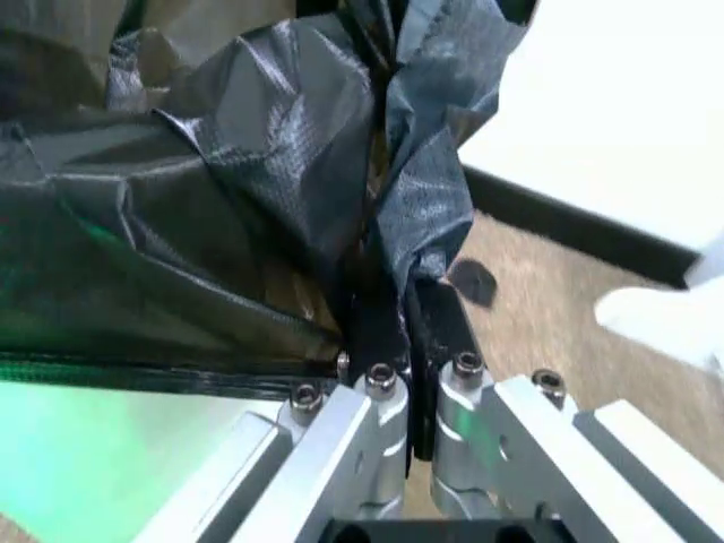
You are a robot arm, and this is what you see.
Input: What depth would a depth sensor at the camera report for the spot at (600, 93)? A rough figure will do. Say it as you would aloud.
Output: Forty-four centimetres
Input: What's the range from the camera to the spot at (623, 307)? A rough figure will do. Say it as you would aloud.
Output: Forty-seven centimetres
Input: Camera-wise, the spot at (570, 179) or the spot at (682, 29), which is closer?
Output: The spot at (682, 29)
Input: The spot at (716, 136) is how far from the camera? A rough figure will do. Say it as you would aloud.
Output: Forty-three centimetres
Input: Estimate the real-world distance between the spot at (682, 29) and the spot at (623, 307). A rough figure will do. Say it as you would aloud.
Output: Twenty-four centimetres
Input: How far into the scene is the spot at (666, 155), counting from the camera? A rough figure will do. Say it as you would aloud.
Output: Forty-six centimetres
